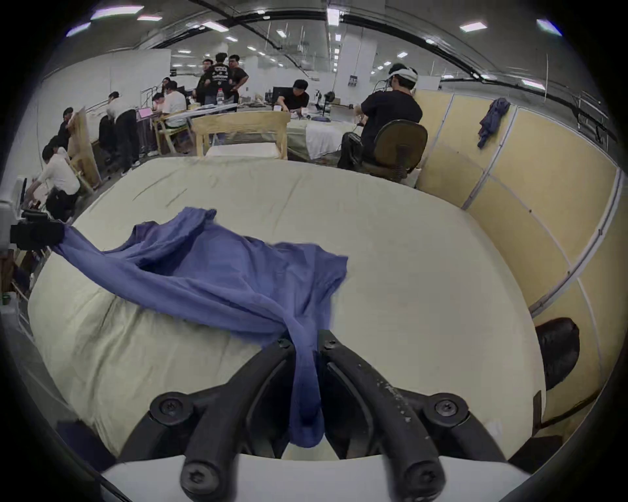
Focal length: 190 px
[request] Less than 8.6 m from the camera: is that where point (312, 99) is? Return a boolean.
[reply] True
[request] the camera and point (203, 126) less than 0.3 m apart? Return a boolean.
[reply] False
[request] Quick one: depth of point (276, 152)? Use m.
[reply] 1.040
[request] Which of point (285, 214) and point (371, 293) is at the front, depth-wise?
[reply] point (371, 293)
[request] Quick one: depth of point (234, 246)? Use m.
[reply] 0.354
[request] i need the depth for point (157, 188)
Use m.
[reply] 0.546
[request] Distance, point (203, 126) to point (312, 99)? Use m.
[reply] 5.743
